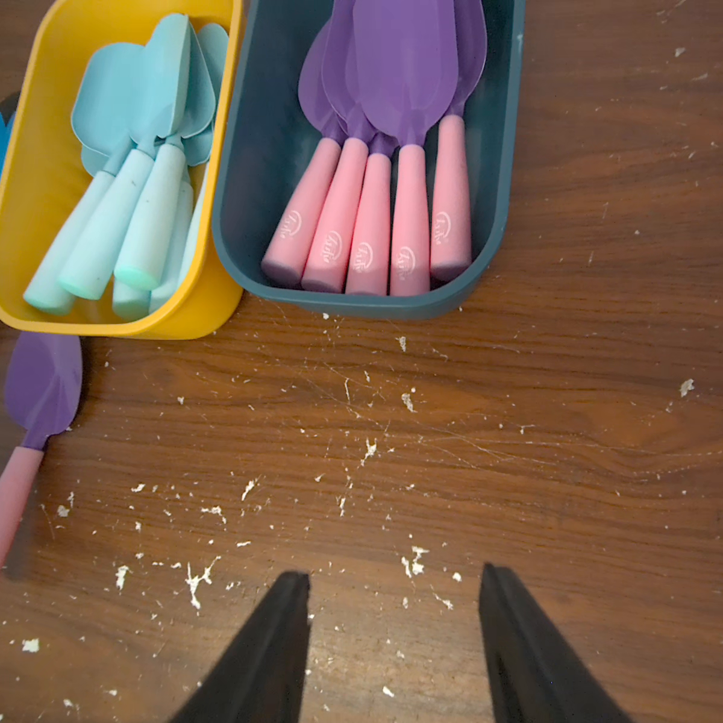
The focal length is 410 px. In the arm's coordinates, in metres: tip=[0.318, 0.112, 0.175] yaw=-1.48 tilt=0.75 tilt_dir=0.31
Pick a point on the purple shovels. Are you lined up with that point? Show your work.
Purple shovels: at (396, 75)
Spot straight below the gripper: (433, 526)
Gap right in the image ≈ -0.014 m
Gap up in the image ≈ 0.265 m
Image right, in the arm's axes = (cos(yaw), sin(yaw)) = (cos(-1.48), sin(-1.48)) = (0.091, -0.996)
Image up, in the arm's axes = (-sin(yaw), cos(yaw)) = (0.996, 0.091)
Move = gap right × image right + gap up × image up = -0.014 × (0.091, -0.996) + 0.265 × (0.996, 0.091) = (0.263, 0.038) m
Goal = tip + move = (0.318, 0.112) + (0.263, 0.038) = (0.581, 0.150) m
Length of the move = √(0.263² + 0.038²) = 0.266 m
Lined up (within 0.02 m)? 0.266 ≥ 0.02, so no
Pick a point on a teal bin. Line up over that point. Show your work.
Teal bin: at (260, 156)
Spot straight below the gripper: (433, 526)
Gap right in the image ≈ -0.104 m
Gap up in the image ≈ 0.215 m
Image right, in the arm's axes = (cos(yaw), sin(yaw)) = (cos(-1.48), sin(-1.48)) = (0.091, -0.996)
Image up, in the arm's axes = (-sin(yaw), cos(yaw)) = (0.996, 0.091)
Move = gap right × image right + gap up × image up = -0.104 × (0.091, -0.996) + 0.215 × (0.996, 0.091) = (0.205, 0.123) m
Goal = tip + move = (0.318, 0.112) + (0.205, 0.123) = (0.523, 0.235) m
Length of the move = √(0.205² + 0.123²) = 0.239 m
Lined up already (within 0.02 m)? 0.239 ≥ 0.02, so no
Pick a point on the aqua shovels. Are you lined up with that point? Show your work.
Aqua shovels: at (153, 125)
Spot straight below the gripper: (433, 526)
Gap right in the image ≈ -0.194 m
Gap up in the image ≈ 0.257 m
Image right, in the arm's axes = (cos(yaw), sin(yaw)) = (cos(-1.48), sin(-1.48)) = (0.091, -0.996)
Image up, in the arm's axes = (-sin(yaw), cos(yaw)) = (0.996, 0.091)
Move = gap right × image right + gap up × image up = -0.194 × (0.091, -0.996) + 0.257 × (0.996, 0.091) = (0.238, 0.217) m
Goal = tip + move = (0.318, 0.112) + (0.238, 0.217) = (0.556, 0.329) m
Length of the move = √(0.238² + 0.217²) = 0.322 m
Lined up (within 0.02 m)? 0.322 ≥ 0.02, so no
